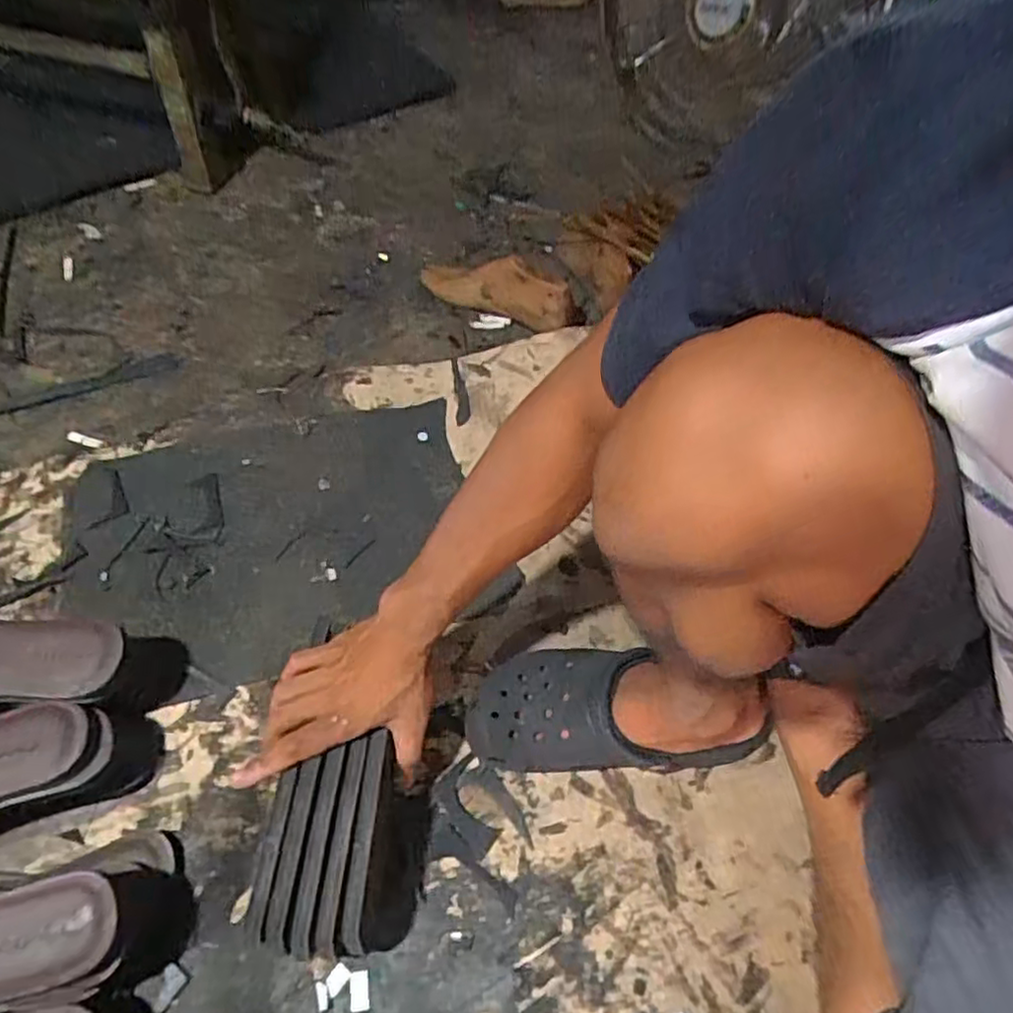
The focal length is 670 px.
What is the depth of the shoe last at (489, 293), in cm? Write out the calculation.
Edge pixels: (423, 268), (576, 318)
Actual span ≈ 21.8 cm
Span in the image = √((576 - 423)² + (318 - 268)²) = 161 px
Distance from the camera = focal length × actual span / span in the image = 670 × 21.8 / 161 = 90.7 cm
